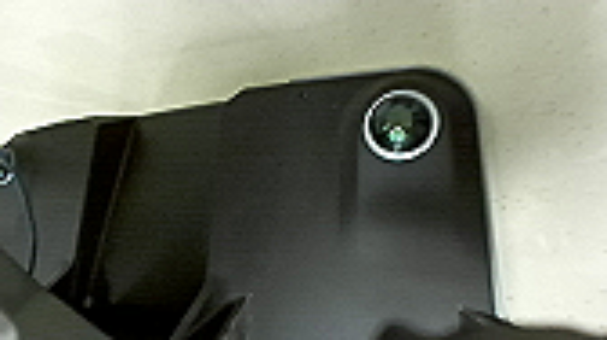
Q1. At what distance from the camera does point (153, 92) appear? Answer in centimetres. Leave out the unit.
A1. 72.9

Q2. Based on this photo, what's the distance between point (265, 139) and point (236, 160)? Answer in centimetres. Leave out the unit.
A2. 3.3

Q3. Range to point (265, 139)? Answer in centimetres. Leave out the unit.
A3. 28.0

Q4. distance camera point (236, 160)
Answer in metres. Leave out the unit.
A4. 0.288

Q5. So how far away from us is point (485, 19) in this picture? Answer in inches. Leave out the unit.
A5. 19.0

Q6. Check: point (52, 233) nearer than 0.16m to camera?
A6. no

